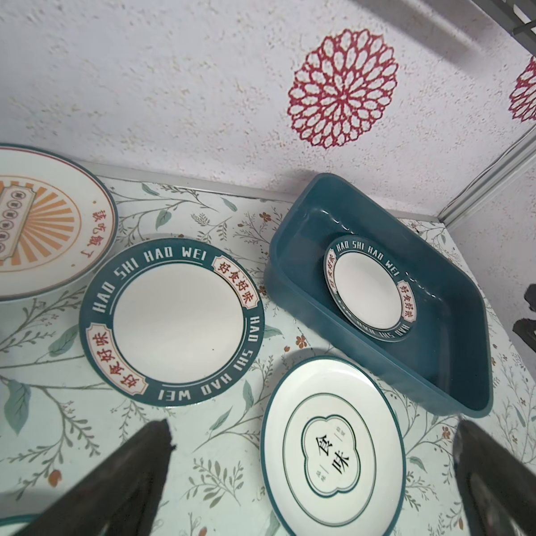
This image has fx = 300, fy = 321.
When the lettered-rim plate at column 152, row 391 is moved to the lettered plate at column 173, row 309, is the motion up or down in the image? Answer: up
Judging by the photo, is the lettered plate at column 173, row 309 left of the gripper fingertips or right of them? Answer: left
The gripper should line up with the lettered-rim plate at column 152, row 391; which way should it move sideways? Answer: left
